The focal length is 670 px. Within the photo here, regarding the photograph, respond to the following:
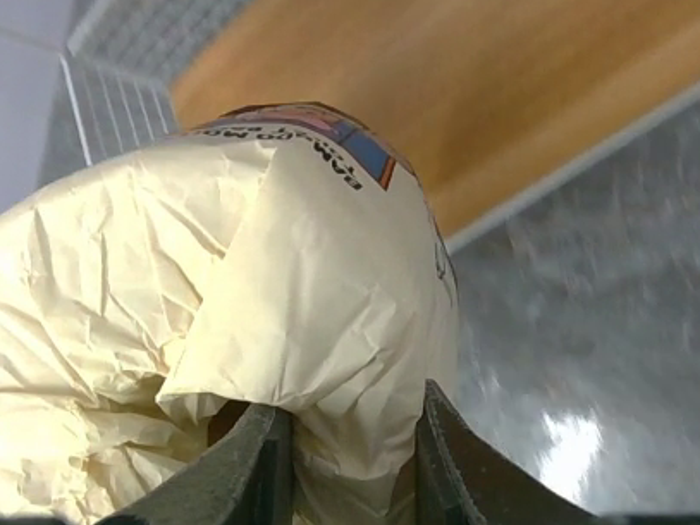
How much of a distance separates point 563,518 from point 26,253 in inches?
3.90

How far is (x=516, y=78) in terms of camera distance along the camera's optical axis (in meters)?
0.30

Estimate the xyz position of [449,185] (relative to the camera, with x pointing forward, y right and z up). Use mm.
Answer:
(313, 46, 36)

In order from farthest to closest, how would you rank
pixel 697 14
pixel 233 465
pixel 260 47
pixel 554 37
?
pixel 260 47
pixel 554 37
pixel 697 14
pixel 233 465

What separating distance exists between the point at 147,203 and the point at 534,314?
218 millimetres

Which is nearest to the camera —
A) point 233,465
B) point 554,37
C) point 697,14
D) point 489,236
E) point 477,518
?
point 477,518

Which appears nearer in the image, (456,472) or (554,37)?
(456,472)

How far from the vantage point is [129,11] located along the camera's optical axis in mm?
391

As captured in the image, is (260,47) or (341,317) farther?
(260,47)

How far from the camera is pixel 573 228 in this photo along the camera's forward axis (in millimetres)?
288

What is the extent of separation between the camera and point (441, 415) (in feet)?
0.38

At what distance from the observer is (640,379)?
26.6cm

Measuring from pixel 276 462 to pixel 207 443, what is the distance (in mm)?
39

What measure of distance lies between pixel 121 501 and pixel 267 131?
7.5cm

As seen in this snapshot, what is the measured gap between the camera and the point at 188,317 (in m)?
0.12

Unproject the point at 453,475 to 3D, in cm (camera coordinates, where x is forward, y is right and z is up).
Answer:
(8.9, 1.4, -2.9)

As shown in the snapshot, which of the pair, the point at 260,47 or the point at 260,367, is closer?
the point at 260,367

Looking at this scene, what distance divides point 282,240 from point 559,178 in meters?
0.21

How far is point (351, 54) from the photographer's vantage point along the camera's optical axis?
354mm

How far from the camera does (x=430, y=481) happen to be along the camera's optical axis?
96 millimetres

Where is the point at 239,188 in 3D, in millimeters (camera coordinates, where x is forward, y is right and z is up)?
(111, -18, 12)

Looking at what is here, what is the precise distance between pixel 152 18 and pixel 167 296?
333mm

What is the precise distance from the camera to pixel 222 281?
0.371 ft
